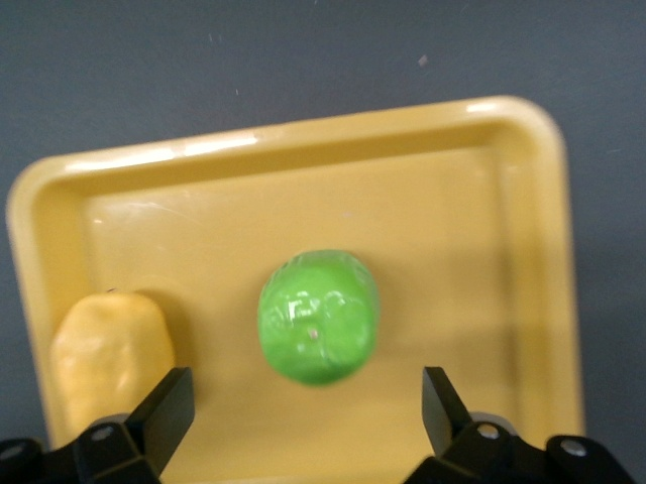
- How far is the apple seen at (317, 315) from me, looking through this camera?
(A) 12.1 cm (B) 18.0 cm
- B
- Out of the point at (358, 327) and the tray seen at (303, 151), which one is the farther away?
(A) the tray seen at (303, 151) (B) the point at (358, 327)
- A
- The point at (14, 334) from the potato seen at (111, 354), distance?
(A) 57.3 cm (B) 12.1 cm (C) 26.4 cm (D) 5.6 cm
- B
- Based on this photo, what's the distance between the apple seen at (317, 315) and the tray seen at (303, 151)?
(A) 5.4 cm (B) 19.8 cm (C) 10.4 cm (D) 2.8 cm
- C
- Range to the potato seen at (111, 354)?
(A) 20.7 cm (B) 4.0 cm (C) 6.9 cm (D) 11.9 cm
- A
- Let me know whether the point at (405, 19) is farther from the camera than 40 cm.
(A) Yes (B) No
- B
